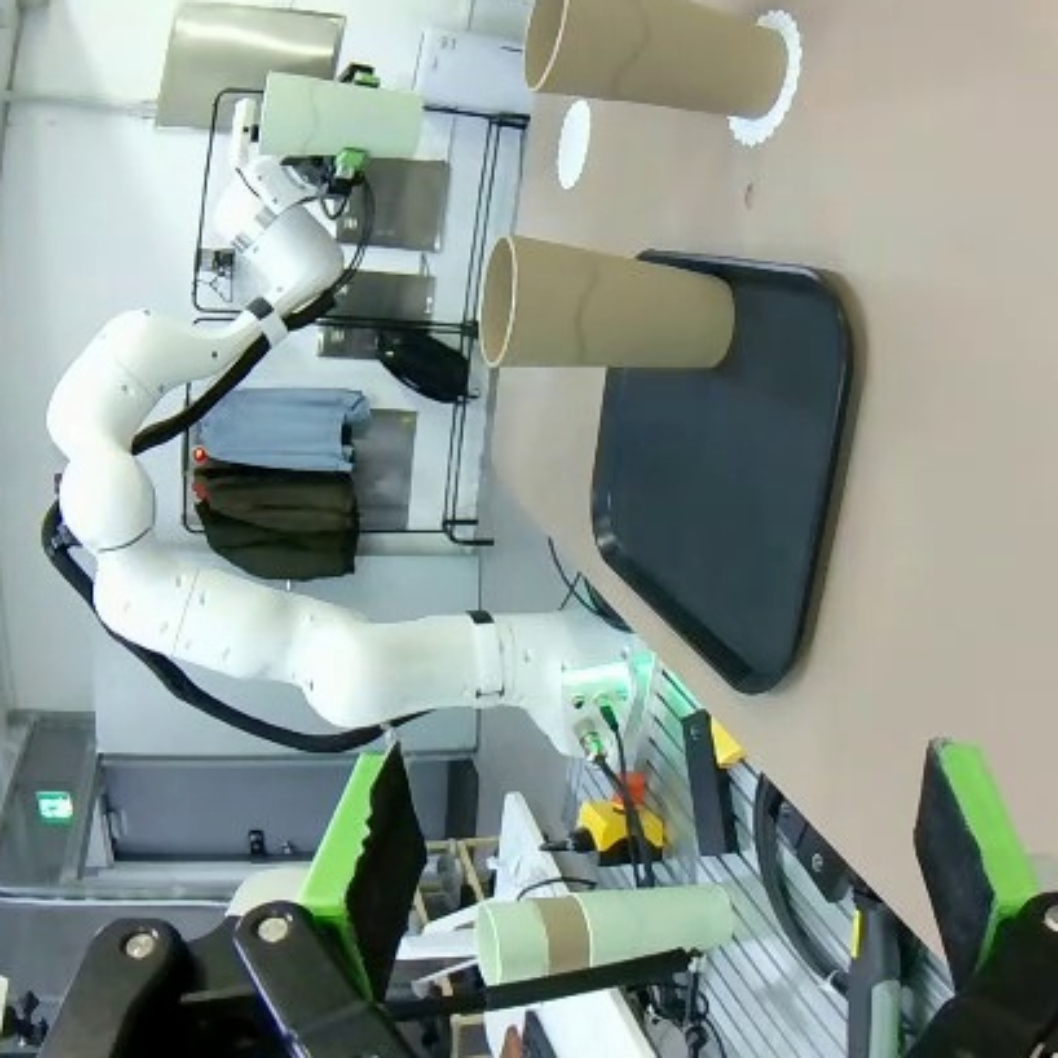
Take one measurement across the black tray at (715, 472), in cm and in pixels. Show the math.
Physical span ≈ 26.3 cm
Edge pixels: (686, 640), (749, 262)
Span in pixels = √((749 − 686)² + (640 − 262)²) = 383 px
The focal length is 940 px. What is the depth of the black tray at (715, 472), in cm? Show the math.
Distance = focal length × physical span / span in pixels = 940 × 26.3 / 383 = 64.5 cm
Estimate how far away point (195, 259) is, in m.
3.764
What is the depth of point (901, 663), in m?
0.462
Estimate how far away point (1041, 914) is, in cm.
10.0
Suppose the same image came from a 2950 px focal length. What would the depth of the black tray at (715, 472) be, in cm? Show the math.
Distance = focal length × physical span / span in pixels = 2950 × 26.3 / 383 = 202.6 cm
